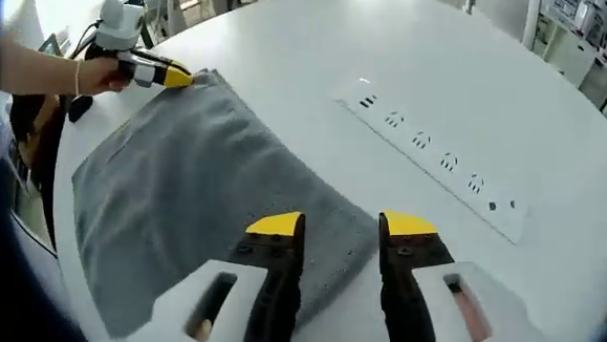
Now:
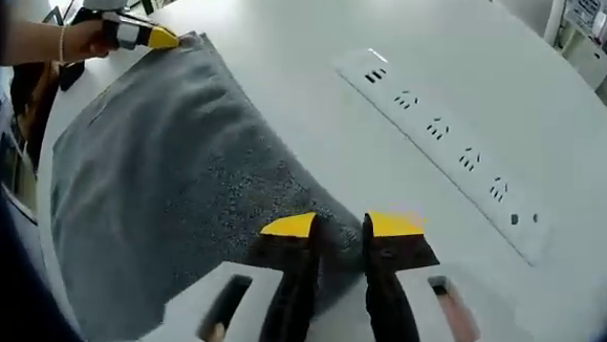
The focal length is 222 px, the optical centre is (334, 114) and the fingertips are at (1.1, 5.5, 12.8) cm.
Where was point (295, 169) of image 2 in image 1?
[317, 184]
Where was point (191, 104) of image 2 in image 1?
[217, 136]
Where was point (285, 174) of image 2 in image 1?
[309, 188]
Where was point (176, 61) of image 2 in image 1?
[193, 97]
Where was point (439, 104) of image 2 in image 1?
[425, 119]
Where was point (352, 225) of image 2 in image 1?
[369, 225]
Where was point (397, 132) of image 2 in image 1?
[389, 146]
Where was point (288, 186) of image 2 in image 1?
[312, 197]
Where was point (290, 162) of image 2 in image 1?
[313, 178]
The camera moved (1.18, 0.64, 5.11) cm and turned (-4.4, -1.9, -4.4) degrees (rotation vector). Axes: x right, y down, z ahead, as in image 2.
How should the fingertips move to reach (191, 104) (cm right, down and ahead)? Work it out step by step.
Same point in image 1: (217, 136)
Lens distortion: too large to triangulate
Depth ≈ 18.2 cm
Right of the camera ≈ -13.8 cm
Down from the camera ≈ -1.0 cm
From the fingertips = (right, down, depth) − fingertips = (-13.8, -1.0, 18.2) − (1.1, 5.5, 12.8) = (-14.9, -6.5, 5.4) cm
Between the fingers? no
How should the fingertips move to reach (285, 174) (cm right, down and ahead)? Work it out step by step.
Same point in image 1: (309, 188)
Lens distortion: small
With the camera's turn undone = (309, 188) rotated by (4.4, 1.9, 4.4) degrees = (312, 168)
Parallax in x = 312 − 285 = 27 px
Pixels from centre = 312 − 334 = -22 px
Depth = (focal length × move right − pixels from centre × move ahead) ÷ parallax = (222 × 1.18 − (-22) × 5.11) ÷ 27 = (261.96 − (-112.42)) ÷ 27 = 374.38 ÷ 27 = 13.9 cm
Right of the camera ≈ -3.2 cm
Down from the camera ≈ 3.9 cm
From the fingertips = (right, down, depth) − fingertips = (-3.2, 3.9, 13.9) − (1.1, 5.5, 12.8) = (-4.3, -1.6, 1.1) cm
Between the fingers? maybe
